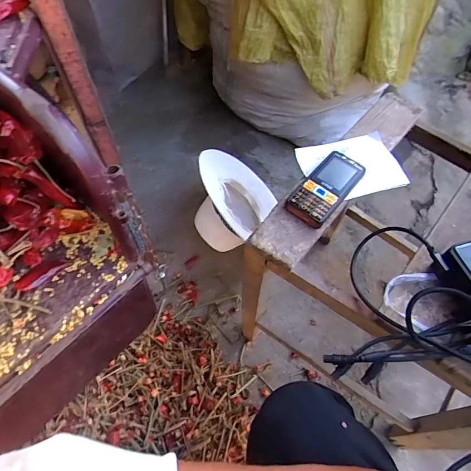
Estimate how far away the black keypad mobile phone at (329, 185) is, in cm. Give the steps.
Opposite edges: (351, 159), (298, 219)
Real size parallel to the image plane ≈ 11.0 cm
Size in pixels = √((351 - 298)² + (219 - 159)²) = 80 px
Focal length ≈ 340 px
Distance = focal length · real size / size in pixels = 340 · 11.0 / 80 = 46.8 cm
